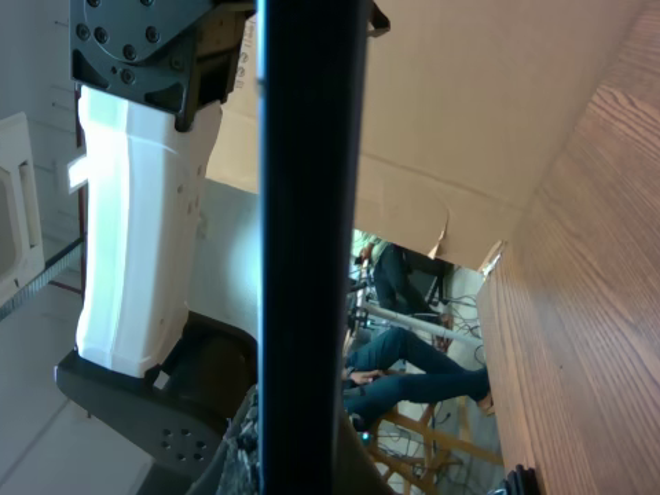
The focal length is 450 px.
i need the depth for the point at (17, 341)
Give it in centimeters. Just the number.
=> 368.1
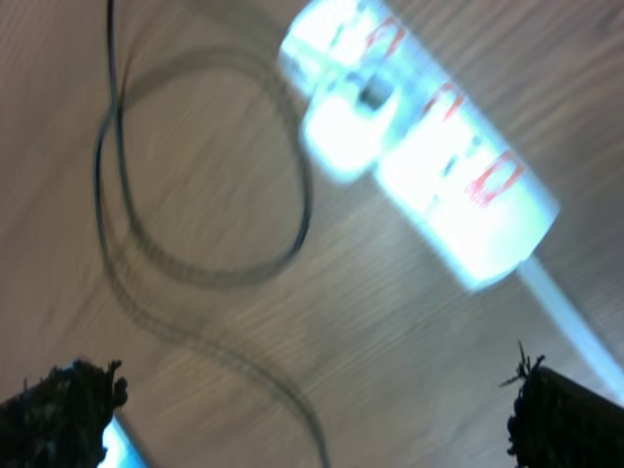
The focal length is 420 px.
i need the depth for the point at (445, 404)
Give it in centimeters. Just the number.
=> 30.6
